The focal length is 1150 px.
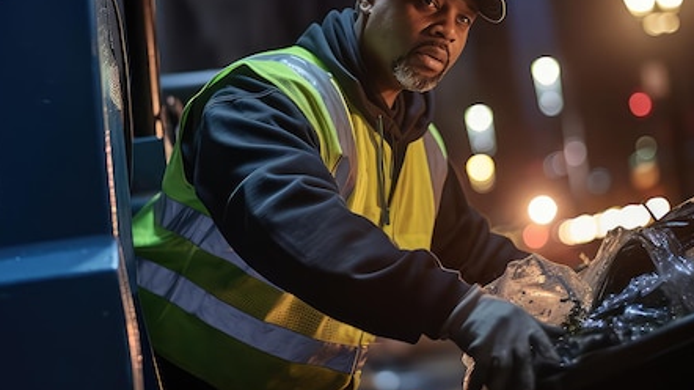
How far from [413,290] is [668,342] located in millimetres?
448

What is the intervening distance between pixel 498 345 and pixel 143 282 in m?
1.00

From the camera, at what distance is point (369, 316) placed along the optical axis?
80.2 inches

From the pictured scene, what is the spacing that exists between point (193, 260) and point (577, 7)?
4142 centimetres

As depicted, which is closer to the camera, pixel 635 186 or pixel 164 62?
pixel 164 62

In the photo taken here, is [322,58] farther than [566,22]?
No

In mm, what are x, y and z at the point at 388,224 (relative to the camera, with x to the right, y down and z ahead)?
(102, 71, 2816)

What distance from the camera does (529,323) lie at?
196 centimetres

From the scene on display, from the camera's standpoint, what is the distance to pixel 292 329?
256cm

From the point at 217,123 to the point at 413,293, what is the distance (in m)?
0.61

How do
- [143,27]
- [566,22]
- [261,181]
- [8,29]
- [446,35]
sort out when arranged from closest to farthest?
[8,29] < [261,181] < [446,35] < [143,27] < [566,22]

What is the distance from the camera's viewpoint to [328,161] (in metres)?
2.52

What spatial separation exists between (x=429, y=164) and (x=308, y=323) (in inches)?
29.5

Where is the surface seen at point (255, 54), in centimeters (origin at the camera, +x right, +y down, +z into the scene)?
(-22, -34, 282)

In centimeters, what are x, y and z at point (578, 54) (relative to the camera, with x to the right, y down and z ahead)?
(783, -475, 3903)

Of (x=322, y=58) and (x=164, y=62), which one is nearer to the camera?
(x=322, y=58)

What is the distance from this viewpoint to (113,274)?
1.73 meters

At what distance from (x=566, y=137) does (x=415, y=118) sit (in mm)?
39642

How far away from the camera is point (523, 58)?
30.6 meters

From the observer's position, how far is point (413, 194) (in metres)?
2.95

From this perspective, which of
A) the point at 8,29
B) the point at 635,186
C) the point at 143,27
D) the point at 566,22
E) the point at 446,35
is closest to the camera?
the point at 8,29

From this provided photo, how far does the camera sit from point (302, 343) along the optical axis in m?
2.58

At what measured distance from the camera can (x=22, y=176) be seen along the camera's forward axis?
1.80m
